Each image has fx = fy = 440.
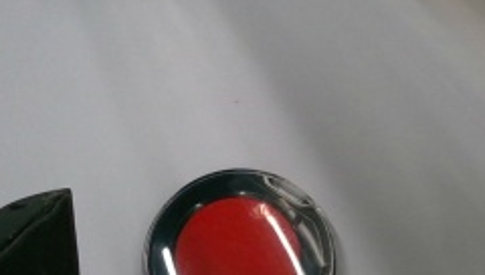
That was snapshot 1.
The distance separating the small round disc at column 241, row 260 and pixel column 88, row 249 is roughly 54 millimeters.
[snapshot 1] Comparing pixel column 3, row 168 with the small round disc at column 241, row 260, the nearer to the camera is the small round disc at column 241, row 260.
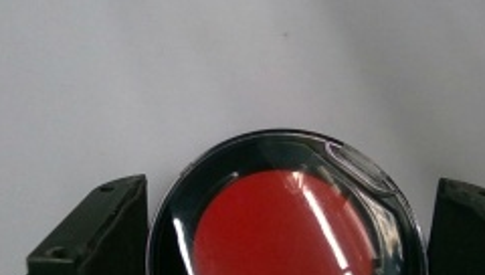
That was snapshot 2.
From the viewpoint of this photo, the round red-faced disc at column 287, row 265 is 96 millimeters away.
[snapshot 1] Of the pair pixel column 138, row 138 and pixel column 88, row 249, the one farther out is pixel column 138, row 138.
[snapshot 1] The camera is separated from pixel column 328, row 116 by 178 millimeters.
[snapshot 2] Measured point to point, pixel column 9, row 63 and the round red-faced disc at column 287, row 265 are 99 millimeters apart.
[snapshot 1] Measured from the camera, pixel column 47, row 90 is 190 millimeters away.
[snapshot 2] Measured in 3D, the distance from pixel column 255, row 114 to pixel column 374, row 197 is 41 millimeters.
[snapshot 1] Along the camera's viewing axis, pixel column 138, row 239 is 151 millimeters out.
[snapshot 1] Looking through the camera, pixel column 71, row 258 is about 87 millimeters away.
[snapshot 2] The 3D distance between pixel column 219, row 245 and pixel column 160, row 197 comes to 22 millimeters.
